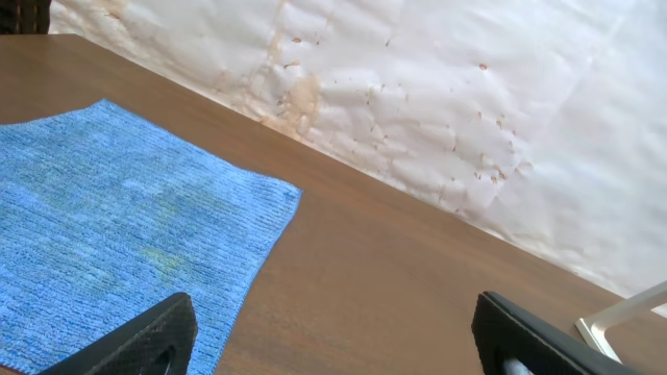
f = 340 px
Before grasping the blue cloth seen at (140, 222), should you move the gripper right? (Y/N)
N.
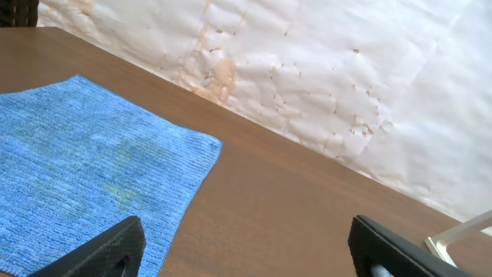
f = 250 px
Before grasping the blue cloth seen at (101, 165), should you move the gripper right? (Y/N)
N.
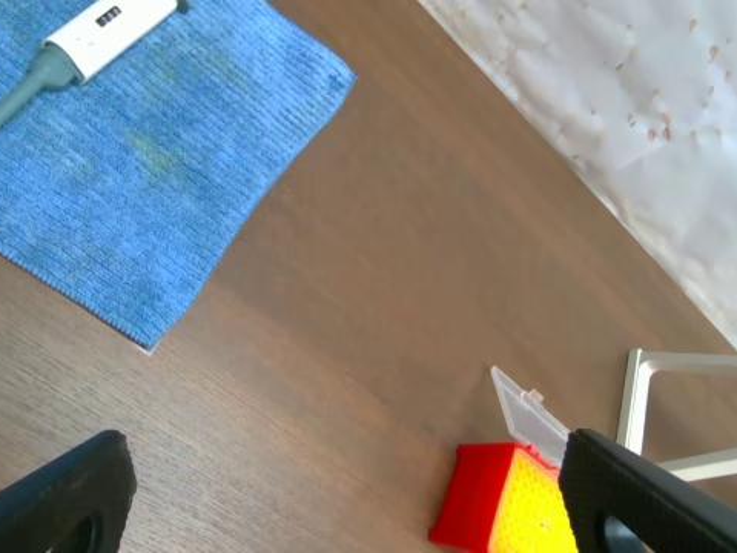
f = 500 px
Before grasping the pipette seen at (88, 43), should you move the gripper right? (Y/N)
N.
